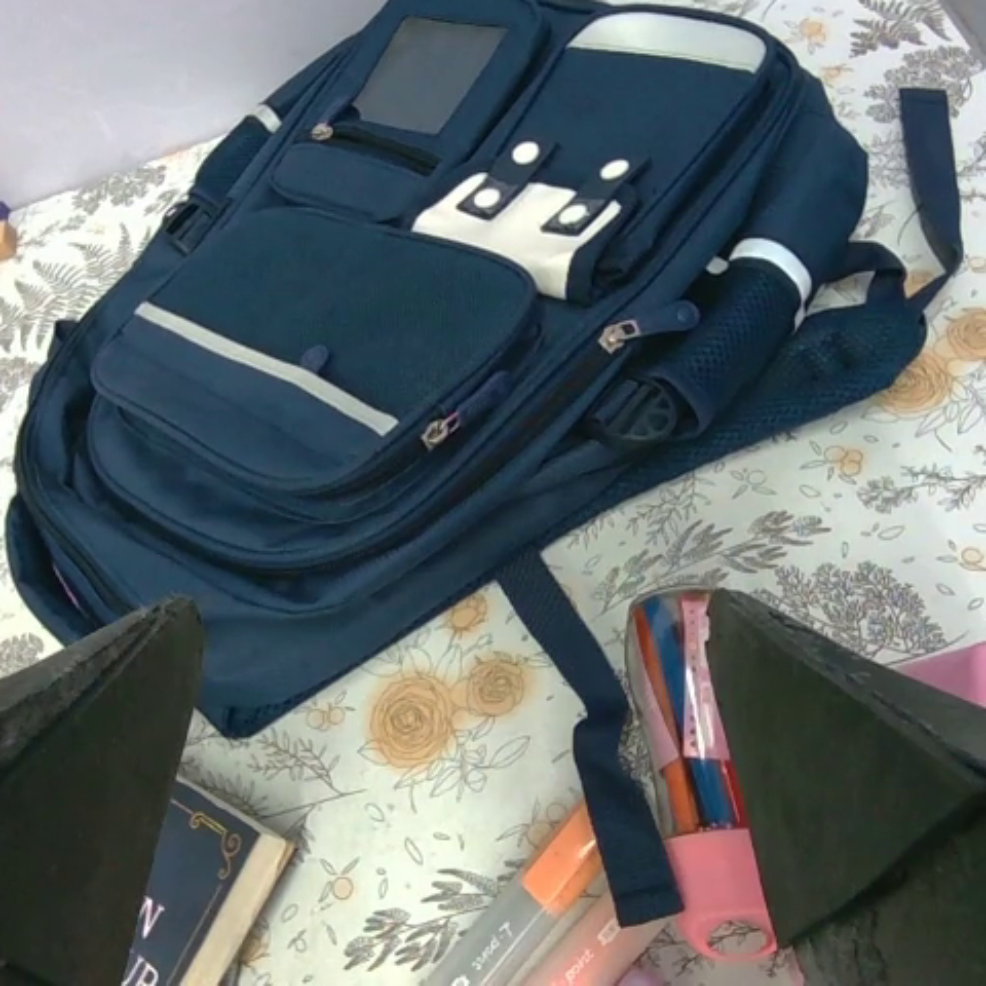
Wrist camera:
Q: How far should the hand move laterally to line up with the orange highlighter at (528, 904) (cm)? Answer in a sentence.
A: That's 2.9 centimetres right.
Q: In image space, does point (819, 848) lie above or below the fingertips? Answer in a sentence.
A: Point (819, 848) appears below the fingertips in the photo.
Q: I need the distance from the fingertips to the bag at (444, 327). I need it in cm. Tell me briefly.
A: 25.3 centimetres, roughly.
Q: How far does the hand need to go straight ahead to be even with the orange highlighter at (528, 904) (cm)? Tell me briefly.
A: 1.9 centimetres ahead.
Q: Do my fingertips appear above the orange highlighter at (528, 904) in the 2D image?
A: Yes.
